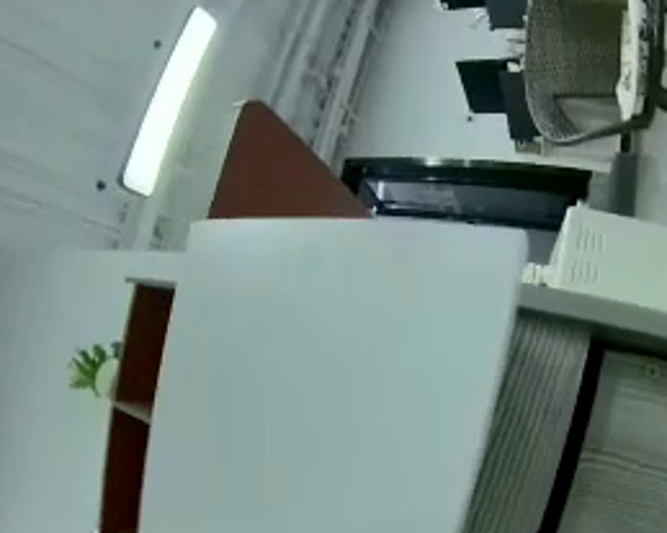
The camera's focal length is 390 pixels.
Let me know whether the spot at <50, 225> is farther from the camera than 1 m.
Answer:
yes
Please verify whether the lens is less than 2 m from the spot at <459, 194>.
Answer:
no
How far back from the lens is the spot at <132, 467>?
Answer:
approx. 0.72 m
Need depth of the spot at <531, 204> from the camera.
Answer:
approx. 3.45 m
